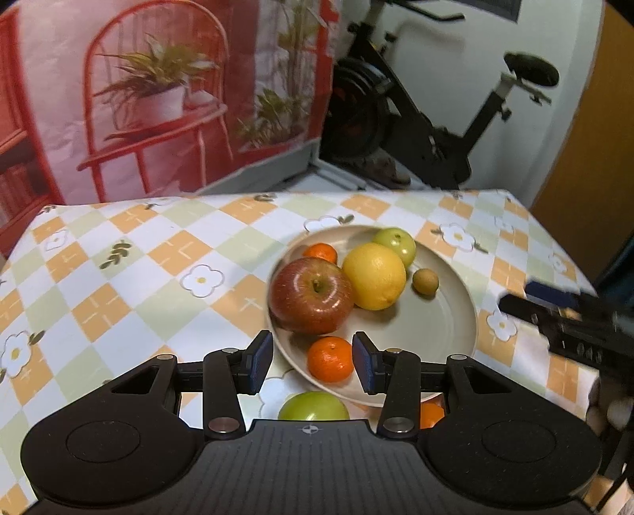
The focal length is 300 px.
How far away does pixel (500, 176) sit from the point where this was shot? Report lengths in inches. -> ~45 in.
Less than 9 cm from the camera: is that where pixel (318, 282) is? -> No.
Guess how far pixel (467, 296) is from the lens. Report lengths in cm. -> ~26 cm.
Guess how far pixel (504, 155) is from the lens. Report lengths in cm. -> ~107 cm.
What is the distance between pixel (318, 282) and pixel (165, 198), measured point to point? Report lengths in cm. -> ~30 cm.
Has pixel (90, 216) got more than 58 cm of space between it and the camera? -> No.
